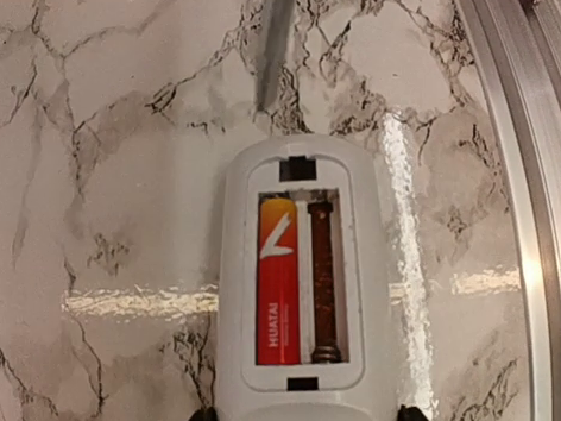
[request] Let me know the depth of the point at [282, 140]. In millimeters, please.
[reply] It's 113 mm away.
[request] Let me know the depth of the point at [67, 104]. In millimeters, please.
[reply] It's 148 mm away.
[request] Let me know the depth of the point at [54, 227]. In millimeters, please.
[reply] It's 135 mm away.
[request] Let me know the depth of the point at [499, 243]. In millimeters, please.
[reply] It's 130 mm away.
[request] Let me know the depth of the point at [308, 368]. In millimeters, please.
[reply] It's 84 mm away.
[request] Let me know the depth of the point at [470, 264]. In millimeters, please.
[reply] It's 128 mm away.
